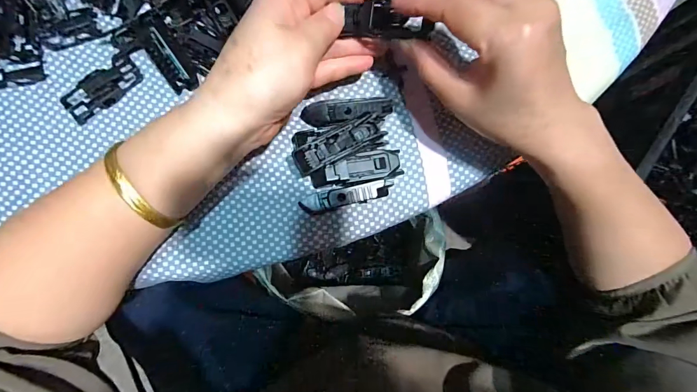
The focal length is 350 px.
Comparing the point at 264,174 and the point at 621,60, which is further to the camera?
the point at 621,60

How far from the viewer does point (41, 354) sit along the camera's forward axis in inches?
7.74

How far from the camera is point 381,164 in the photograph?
0.842ft

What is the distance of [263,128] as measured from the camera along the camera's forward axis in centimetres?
19.3

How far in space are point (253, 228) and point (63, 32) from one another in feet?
0.651

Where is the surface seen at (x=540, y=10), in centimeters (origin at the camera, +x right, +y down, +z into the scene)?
(9.4, -9.0, 17.3)

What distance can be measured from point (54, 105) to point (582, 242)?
39.7cm

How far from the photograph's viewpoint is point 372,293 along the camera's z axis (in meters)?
0.622

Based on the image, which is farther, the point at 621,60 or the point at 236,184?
the point at 621,60

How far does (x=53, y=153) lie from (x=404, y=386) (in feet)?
1.032

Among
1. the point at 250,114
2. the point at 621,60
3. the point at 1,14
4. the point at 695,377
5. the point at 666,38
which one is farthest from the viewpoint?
the point at 666,38

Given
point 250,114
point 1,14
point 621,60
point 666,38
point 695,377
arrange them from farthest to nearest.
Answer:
1. point 666,38
2. point 621,60
3. point 1,14
4. point 695,377
5. point 250,114

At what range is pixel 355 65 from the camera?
245 millimetres

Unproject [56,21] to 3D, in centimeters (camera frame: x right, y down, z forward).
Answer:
(-20.8, -12.5, 25.3)

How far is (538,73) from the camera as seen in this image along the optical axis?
0.587 feet

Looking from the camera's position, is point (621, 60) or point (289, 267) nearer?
point (621, 60)

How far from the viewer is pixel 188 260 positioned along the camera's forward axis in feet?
0.825

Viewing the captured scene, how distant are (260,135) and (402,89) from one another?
0.131 metres

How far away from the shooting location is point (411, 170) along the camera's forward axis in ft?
0.884

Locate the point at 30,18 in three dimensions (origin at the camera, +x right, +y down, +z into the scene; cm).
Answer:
(-22.3, -12.4, 24.8)

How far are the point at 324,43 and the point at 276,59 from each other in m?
0.036

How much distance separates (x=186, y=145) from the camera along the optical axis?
18.1 cm

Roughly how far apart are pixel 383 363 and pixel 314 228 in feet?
0.446
